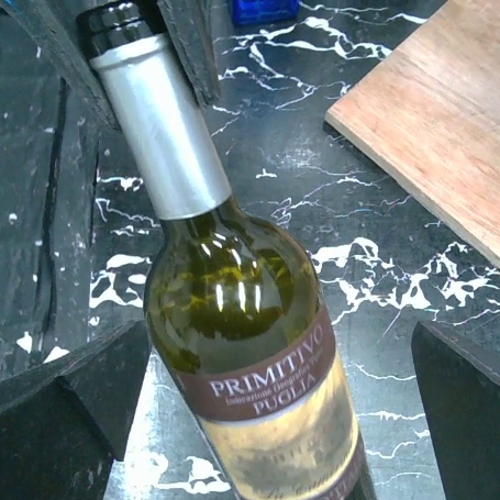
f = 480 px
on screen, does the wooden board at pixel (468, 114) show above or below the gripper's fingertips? Above.
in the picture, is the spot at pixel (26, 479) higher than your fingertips No.
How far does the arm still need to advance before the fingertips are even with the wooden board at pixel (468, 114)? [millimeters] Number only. 270
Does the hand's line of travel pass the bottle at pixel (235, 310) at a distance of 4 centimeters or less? Yes.
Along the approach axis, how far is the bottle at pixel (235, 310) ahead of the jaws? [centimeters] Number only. 1.4
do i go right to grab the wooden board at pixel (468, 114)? Yes.
